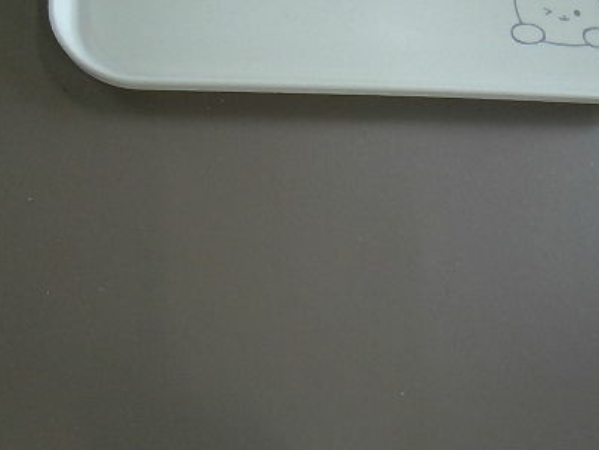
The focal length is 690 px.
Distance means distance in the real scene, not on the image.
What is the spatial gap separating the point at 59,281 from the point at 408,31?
0.651 ft

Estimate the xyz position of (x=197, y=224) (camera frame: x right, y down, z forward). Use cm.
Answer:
(-4.3, 0.0, 29.2)

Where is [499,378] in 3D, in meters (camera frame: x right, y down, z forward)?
(0.088, 0.067, 0.296)

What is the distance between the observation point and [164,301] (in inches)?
11.03

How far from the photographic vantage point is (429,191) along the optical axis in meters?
0.317

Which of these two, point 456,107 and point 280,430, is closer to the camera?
point 280,430

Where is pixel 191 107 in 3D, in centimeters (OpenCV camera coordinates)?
(-4.7, -5.1, 30.7)

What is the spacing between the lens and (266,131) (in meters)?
0.310

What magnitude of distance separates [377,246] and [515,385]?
8.7 cm

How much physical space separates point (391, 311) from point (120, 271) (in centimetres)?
11.4

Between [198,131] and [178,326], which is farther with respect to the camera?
[198,131]

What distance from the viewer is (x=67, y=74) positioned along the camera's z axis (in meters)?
0.301

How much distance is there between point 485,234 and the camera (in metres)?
0.316

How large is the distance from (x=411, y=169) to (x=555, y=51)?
0.107 m

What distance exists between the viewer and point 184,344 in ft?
0.907

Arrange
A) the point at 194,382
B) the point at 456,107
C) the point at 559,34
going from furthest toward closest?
the point at 559,34 > the point at 456,107 > the point at 194,382

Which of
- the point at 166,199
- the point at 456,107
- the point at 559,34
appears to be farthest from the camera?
the point at 559,34

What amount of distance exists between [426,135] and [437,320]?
0.088 m

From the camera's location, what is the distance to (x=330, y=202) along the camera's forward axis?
0.306 meters

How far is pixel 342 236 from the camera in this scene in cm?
30.2

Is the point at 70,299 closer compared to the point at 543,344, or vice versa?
the point at 70,299

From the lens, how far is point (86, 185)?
0.288m

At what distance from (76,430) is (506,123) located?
237mm
